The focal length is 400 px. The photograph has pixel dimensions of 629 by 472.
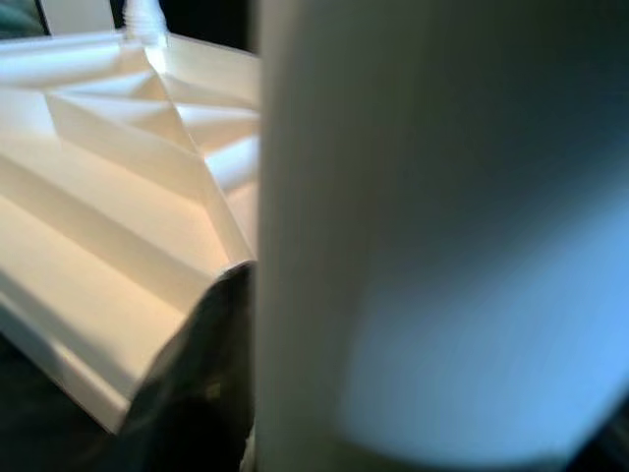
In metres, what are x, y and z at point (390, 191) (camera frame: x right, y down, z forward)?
(0.010, -0.005, 0.050)

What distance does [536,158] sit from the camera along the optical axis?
0.046 meters

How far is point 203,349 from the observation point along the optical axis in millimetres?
64

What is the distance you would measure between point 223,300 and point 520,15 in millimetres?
58

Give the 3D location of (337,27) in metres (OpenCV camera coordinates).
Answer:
(0.003, -0.024, 0.047)

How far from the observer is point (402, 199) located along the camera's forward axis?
5.0 cm

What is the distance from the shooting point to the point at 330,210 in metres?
0.054

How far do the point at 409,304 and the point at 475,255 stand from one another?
11 mm

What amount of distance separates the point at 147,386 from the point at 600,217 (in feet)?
0.224

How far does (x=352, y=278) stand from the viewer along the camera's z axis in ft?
0.181

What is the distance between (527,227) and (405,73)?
0.079 ft

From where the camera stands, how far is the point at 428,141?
0.154 ft

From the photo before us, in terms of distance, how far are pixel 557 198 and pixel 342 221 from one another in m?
0.027

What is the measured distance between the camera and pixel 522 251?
50mm

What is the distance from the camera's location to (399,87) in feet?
0.153

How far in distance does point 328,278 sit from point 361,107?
0.024 metres

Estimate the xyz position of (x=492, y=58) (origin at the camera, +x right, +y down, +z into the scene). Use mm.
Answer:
(19, -19, 43)

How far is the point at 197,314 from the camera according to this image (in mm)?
68

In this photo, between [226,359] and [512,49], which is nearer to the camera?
[512,49]
